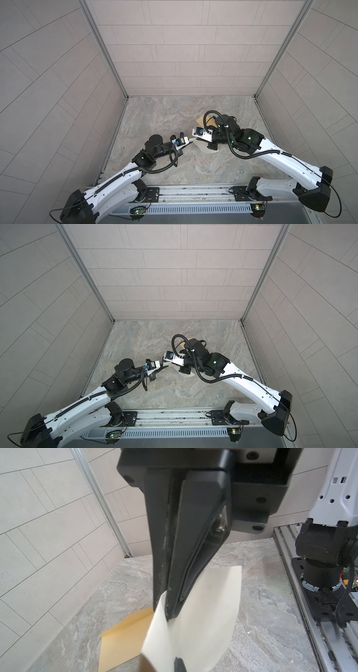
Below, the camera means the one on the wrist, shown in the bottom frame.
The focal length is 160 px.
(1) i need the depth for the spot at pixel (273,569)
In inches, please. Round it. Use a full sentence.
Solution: The distance from the camera to the spot at pixel (273,569) is 19 inches.
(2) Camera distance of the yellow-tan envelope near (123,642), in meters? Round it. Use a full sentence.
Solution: The distance between the lens and the yellow-tan envelope near (123,642) is 0.42 meters.
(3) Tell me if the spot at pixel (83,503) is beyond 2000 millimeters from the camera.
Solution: no
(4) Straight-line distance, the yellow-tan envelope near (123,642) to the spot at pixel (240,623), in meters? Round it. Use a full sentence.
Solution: The estimated distance from the spot at pixel (240,623) to the yellow-tan envelope near (123,642) is 0.31 meters.
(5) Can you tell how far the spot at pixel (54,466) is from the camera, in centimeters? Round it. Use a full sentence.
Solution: From the viewpoint of this photo, the spot at pixel (54,466) is 61 centimeters away.
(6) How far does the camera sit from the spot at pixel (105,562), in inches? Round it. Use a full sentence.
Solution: The camera sees the spot at pixel (105,562) at a depth of 31 inches.
